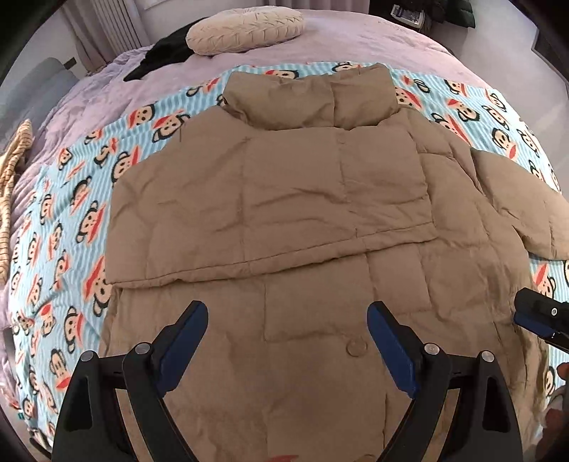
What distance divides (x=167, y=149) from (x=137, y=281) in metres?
0.170

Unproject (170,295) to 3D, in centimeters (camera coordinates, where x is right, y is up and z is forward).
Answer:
(-10.7, -4.8, 17.9)

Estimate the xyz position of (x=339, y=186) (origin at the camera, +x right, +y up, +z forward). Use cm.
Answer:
(4.9, 5.3, 19.7)

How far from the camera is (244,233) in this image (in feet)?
0.615

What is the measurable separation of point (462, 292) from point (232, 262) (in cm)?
21.5

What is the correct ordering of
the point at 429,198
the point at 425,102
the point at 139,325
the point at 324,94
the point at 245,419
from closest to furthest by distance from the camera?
the point at 245,419 → the point at 139,325 → the point at 429,198 → the point at 324,94 → the point at 425,102

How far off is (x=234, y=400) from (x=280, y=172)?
0.201 m

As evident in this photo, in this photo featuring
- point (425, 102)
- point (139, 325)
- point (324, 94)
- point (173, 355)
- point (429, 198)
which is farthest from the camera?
point (425, 102)

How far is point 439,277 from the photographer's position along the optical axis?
164 mm

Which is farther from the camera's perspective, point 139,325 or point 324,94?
point 324,94

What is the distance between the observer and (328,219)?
0.188 m

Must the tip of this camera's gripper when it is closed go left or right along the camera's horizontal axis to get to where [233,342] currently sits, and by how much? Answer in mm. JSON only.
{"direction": "left", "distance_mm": 42}

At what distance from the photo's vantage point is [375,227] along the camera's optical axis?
0.621 feet

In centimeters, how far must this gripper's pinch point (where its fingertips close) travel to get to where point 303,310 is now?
4.1

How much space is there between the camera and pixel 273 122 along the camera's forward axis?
0.751 ft

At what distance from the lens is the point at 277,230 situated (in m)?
0.187

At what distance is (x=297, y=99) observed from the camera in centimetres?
22.0

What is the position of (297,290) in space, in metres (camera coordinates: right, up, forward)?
(0.009, -0.038, 0.174)

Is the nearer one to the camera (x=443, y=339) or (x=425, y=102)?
(x=443, y=339)

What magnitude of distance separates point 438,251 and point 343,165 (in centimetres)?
12.6

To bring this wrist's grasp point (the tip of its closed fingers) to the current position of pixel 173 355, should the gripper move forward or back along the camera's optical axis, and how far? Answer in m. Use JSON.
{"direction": "back", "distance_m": 0.062}

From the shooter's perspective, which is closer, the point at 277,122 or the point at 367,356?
the point at 367,356

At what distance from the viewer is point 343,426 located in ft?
0.380

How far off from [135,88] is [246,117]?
22.02 inches

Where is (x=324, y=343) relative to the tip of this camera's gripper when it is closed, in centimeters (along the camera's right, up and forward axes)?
(2.8, -4.1, 2.1)

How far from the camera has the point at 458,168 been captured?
0.204m

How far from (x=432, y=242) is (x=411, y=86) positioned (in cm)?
34.8
